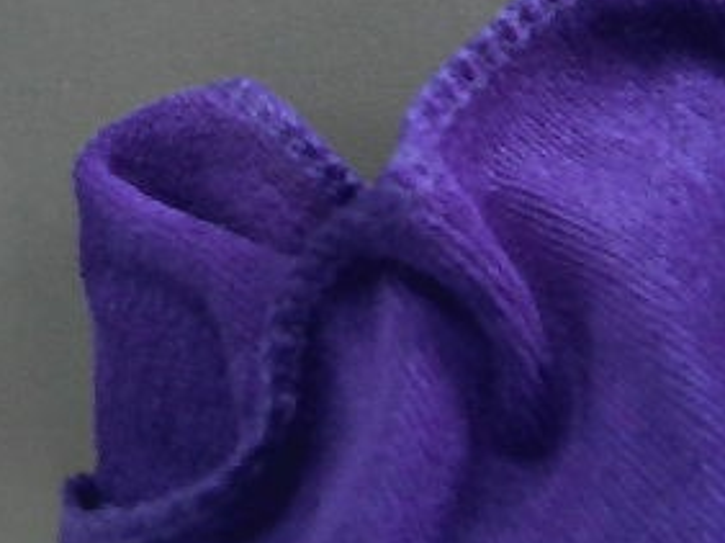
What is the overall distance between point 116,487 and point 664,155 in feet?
0.284

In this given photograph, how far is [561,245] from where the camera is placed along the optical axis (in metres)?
0.139

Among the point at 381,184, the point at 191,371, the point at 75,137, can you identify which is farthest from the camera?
the point at 75,137

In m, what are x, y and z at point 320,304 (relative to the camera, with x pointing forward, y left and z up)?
(0.146, 0.005, -0.004)

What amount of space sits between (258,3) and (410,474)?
3.08 inches

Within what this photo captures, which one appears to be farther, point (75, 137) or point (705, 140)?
point (75, 137)

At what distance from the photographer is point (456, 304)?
136 mm

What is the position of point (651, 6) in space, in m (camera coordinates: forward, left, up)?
(0.154, -0.038, 0.035)

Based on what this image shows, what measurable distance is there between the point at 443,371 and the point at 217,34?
0.227 ft

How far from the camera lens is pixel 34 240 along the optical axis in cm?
18.2

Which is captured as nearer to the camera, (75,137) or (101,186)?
(101,186)

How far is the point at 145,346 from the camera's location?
0.160m

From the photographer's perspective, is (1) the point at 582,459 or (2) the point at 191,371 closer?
(1) the point at 582,459

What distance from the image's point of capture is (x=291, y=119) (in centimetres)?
16.3

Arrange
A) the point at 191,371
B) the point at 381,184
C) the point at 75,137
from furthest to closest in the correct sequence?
the point at 75,137 → the point at 191,371 → the point at 381,184

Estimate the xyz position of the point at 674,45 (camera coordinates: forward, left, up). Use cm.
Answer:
(15.7, -4.2, 3.0)

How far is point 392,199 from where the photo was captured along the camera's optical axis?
132mm

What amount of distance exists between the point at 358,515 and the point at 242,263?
1.44 inches

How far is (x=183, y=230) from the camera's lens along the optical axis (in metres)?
0.155

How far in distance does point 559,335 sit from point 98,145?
2.75 inches

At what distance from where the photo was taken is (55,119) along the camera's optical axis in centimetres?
18.0

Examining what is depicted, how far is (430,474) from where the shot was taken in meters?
0.134
